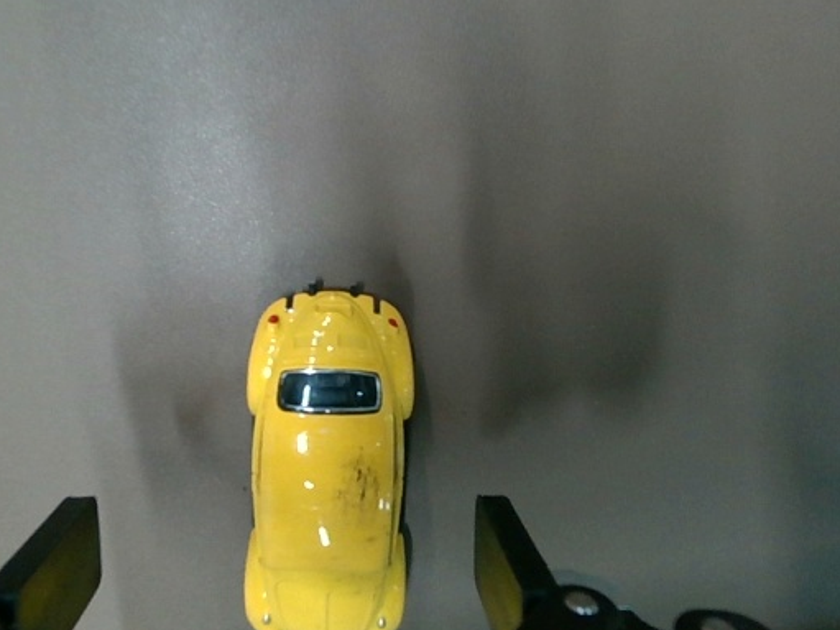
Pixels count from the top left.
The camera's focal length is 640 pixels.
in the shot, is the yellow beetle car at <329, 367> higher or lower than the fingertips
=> The yellow beetle car at <329, 367> is higher in the shot.
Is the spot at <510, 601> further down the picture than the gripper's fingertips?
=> Yes.
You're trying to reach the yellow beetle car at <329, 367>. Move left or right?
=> Right, no doubt.
